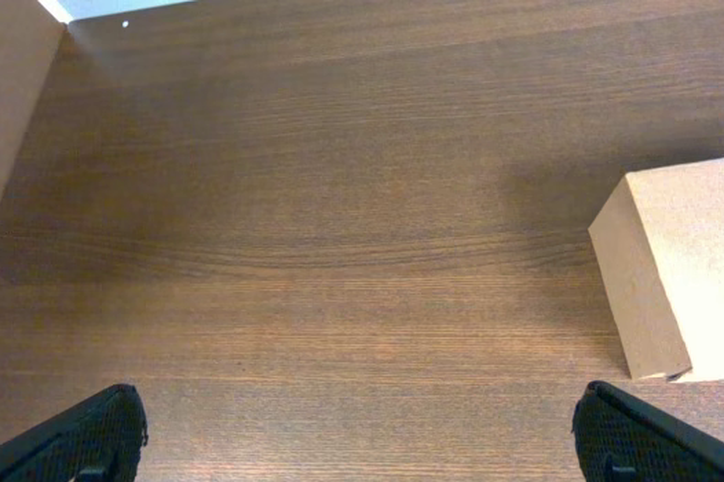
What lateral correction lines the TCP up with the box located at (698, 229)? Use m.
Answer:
About 0.21 meters right.
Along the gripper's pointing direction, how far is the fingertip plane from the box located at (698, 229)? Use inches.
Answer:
7 inches from the fingertips.
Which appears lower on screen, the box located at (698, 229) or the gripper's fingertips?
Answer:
The gripper's fingertips are lower in the image.
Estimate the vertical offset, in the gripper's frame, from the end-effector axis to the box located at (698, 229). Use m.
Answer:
You'd move 0.04 meters down.
